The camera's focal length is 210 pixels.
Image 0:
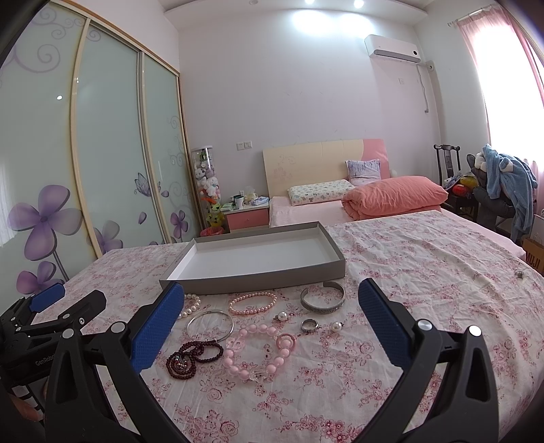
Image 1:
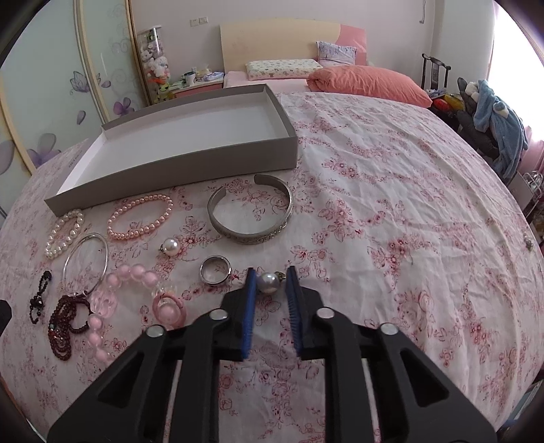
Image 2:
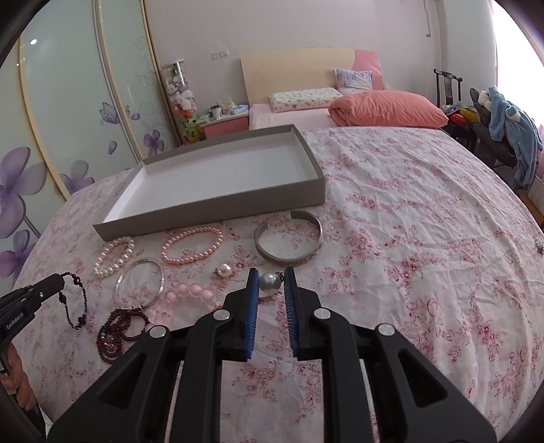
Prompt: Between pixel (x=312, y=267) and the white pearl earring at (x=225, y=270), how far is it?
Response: 7.6cm or so.

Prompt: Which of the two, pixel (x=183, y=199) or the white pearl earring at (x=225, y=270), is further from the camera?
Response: Pixel (x=183, y=199) is the farther one.

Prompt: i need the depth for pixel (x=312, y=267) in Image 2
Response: Its depth is about 17.5cm.

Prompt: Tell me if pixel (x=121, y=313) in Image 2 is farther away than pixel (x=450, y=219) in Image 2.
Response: no

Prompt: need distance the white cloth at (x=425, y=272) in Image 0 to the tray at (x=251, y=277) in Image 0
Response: Somewhere around 29.3cm.

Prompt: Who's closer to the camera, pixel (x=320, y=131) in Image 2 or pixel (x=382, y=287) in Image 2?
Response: Pixel (x=382, y=287) in Image 2 is in front.

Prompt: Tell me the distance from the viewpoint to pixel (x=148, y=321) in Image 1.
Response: Its depth is about 10.9cm.

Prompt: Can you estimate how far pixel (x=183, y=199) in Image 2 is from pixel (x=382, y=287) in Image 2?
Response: Roughly 27.0cm.

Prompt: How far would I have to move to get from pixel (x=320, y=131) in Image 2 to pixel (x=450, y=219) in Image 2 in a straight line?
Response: My estimate is 30.6cm.

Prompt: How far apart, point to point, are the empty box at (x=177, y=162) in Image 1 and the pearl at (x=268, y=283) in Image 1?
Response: Close to 12.6cm.

